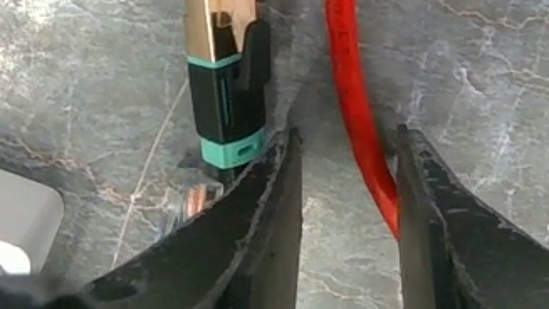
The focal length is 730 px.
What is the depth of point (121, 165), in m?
0.150
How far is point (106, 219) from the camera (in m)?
0.154
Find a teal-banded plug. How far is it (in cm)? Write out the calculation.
Position in the image: (225, 31)
Opposite edges: (186, 54), (268, 48)
Apparent size = sqrt((268 - 186)**2 + (54 - 48)**2) = 82 px
Real size ~ 1.5 cm
Distance = focal length * real size / apparent size = 730 * 1.5 / 82 = 13.4 cm
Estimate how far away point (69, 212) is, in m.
0.153
